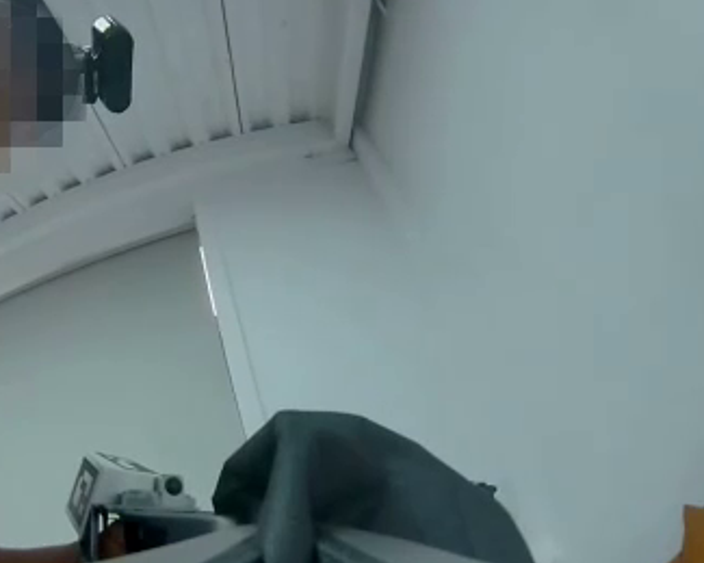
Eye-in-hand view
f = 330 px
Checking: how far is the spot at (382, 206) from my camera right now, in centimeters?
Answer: 183.8 centimeters.
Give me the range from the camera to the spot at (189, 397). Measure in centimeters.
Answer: 134.7 centimeters.
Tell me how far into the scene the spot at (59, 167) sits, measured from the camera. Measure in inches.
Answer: 54.5 inches.
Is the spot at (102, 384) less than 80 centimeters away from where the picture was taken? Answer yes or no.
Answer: No.
